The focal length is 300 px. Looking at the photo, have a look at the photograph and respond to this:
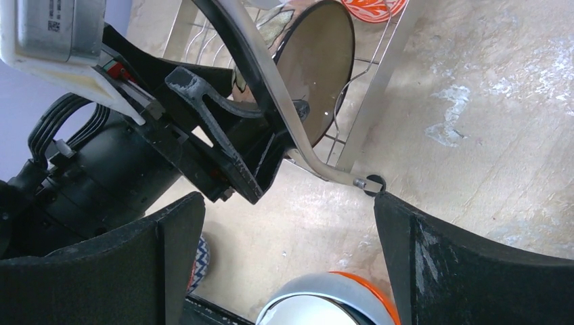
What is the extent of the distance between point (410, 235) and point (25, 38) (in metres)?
0.147

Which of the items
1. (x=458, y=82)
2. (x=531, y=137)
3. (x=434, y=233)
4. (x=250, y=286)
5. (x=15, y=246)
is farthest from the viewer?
(x=250, y=286)

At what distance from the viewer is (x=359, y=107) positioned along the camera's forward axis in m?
0.335

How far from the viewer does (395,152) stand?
0.304 meters

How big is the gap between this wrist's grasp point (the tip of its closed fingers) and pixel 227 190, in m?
0.055

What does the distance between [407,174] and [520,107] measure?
0.109 metres

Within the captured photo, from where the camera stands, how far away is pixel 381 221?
0.140 metres

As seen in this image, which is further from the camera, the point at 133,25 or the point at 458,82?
the point at 133,25

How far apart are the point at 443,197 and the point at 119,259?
270 mm

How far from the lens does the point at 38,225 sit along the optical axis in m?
0.142

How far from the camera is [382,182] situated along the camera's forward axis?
1.006 ft

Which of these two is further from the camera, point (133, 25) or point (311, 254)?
point (133, 25)

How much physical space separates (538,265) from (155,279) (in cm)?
10.2

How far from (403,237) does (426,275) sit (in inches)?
0.80

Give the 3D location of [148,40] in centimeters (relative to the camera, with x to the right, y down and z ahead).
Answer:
(-32.8, -29.0, 66.3)

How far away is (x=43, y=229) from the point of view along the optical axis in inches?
5.60

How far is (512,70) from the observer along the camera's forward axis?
0.253 meters

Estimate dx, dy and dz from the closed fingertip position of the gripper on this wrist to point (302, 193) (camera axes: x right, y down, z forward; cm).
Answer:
(1.4, 1.7, 21.4)

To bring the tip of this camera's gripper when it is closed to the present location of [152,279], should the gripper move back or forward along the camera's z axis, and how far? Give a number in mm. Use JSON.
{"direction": "back", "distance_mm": 55}

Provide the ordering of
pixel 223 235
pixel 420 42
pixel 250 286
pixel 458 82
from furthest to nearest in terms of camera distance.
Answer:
pixel 223 235 → pixel 250 286 → pixel 420 42 → pixel 458 82

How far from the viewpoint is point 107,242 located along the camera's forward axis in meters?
0.083

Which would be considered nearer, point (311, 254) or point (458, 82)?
point (458, 82)

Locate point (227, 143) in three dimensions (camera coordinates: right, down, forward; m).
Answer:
(-0.033, -0.012, 0.149)

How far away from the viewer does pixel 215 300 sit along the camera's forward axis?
1.400 feet

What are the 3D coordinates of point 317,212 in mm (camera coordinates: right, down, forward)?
(30, 54, 348)

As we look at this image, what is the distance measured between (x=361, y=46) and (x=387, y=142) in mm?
122

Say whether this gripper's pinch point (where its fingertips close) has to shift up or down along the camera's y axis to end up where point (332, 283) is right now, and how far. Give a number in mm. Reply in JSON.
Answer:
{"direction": "down", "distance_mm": 74}
